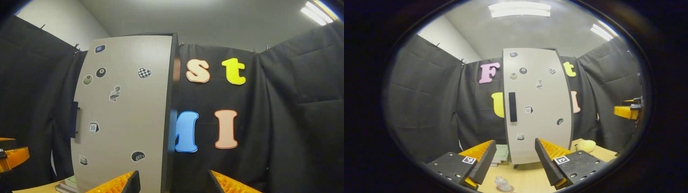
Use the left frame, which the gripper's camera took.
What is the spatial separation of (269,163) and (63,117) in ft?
5.204

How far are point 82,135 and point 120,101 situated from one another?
0.676 feet

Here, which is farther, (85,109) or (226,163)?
(226,163)

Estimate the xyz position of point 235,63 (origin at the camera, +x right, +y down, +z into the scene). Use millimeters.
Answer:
(540, -342, 1063)

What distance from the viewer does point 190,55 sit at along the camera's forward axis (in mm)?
1151

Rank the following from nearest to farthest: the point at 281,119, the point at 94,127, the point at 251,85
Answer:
1. the point at 94,127
2. the point at 281,119
3. the point at 251,85

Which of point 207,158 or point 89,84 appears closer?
point 89,84

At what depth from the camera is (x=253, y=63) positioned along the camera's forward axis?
1.036 metres

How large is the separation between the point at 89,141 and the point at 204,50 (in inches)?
46.07

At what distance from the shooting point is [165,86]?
0.473 metres

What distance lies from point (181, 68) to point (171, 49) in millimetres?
578

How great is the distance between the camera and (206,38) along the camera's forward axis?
1331mm

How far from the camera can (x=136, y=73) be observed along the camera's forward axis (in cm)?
47.3

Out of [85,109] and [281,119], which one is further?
[281,119]

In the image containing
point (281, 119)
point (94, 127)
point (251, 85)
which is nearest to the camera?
point (94, 127)

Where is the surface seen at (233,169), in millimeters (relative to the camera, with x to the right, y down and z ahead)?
(436, 560, 759)

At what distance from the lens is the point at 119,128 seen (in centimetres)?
41.8

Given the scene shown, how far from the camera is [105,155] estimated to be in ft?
1.274

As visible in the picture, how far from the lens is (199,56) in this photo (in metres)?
1.136

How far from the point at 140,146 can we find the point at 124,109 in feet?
0.498

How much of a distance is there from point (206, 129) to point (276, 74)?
72.7cm

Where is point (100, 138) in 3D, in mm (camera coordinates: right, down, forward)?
(-248, 153, 402)

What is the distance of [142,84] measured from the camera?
466 millimetres
